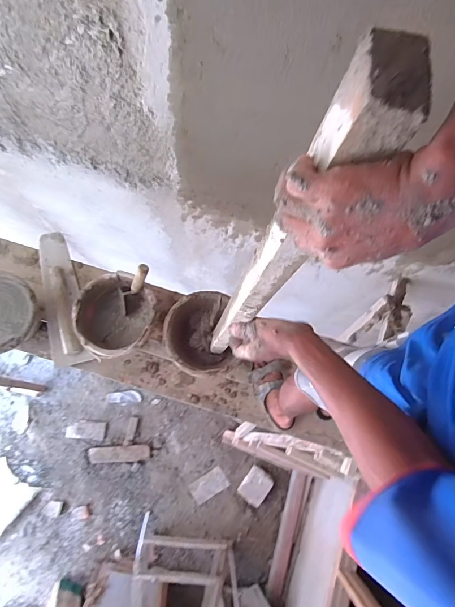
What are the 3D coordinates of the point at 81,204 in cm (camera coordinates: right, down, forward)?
(-62.2, -41.9, 161.9)

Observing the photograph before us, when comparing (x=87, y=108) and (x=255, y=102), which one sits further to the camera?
(x=87, y=108)

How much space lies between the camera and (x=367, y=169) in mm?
245

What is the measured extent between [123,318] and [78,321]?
0.453ft

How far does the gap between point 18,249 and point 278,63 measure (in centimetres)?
107.1

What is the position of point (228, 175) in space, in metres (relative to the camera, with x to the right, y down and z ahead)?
(0.003, -0.365, 1.089)

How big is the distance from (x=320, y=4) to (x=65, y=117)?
79.1 cm

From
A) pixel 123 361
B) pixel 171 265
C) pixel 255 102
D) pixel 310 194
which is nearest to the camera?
pixel 310 194

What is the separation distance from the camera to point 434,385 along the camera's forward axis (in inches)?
16.68

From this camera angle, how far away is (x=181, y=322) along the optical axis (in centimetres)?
113.2

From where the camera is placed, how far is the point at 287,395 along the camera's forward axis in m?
0.932

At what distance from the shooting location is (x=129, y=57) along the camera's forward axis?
80.7cm

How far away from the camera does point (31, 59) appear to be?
905mm

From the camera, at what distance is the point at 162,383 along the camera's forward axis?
1.247 m

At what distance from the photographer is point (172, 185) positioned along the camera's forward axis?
4.118ft

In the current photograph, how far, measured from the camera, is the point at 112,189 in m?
1.415

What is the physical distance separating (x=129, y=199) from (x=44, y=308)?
50.8 centimetres

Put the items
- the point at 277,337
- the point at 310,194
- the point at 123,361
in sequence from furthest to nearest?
the point at 123,361
the point at 277,337
the point at 310,194

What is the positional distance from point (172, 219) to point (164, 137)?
50.6cm

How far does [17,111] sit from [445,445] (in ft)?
4.399

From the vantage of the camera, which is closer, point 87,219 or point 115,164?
point 115,164

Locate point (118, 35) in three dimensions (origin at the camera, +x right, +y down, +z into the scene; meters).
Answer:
(-0.216, -0.528, 0.762)

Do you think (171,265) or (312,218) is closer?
(312,218)
